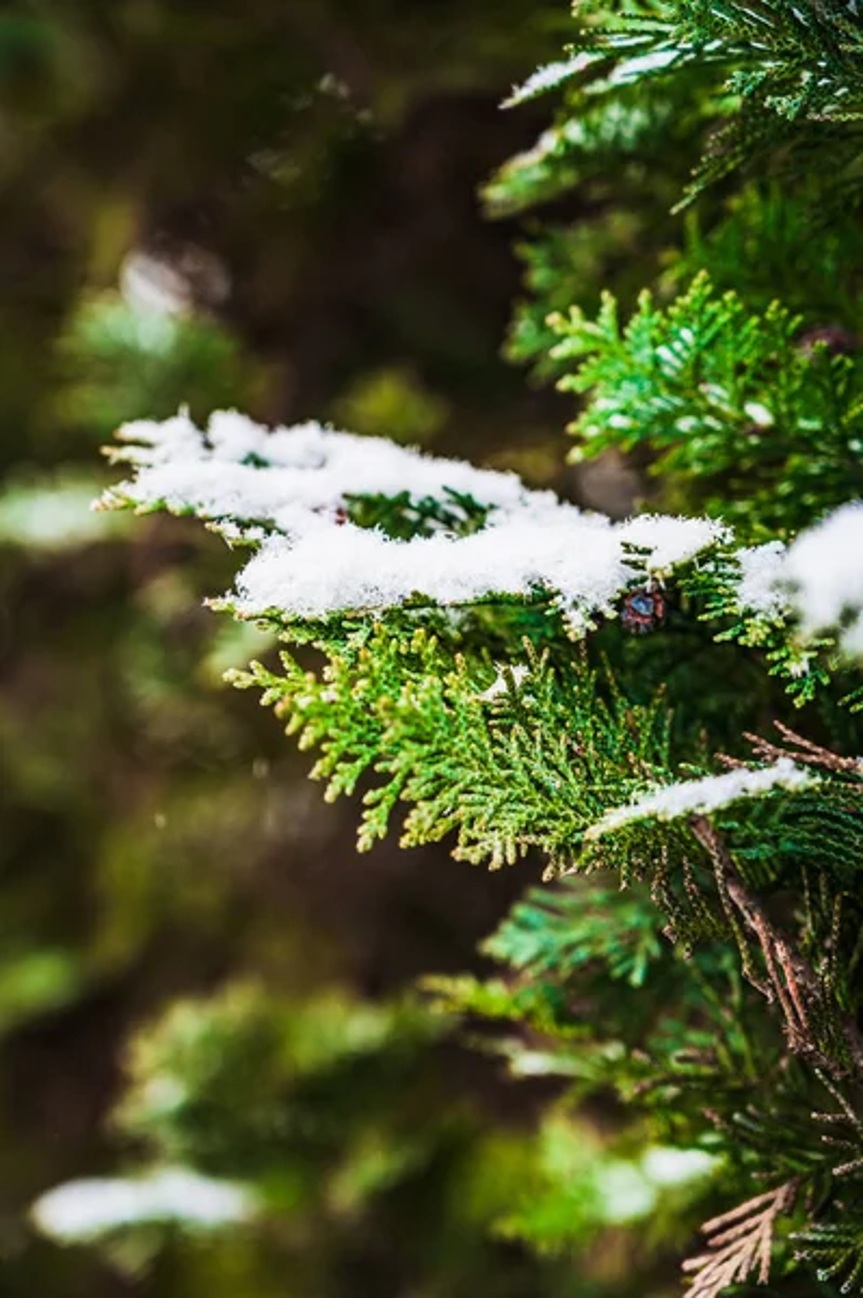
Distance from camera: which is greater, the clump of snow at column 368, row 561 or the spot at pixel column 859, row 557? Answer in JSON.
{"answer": "clump of snow at column 368, row 561"}
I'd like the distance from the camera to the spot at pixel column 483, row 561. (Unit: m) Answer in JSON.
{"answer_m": 0.373}
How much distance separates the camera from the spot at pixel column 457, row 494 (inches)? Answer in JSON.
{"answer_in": 17.6}
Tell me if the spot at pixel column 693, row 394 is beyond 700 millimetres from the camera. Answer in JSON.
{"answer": false}
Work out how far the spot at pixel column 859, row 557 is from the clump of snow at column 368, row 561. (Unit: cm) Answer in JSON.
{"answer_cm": 11.0}
